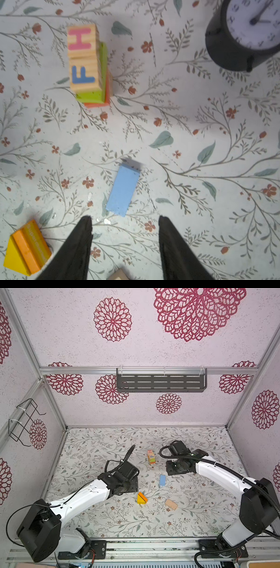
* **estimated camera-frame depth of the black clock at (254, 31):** 7.1 inches
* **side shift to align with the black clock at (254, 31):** right: 6.0 inches
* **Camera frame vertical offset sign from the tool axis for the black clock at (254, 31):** up
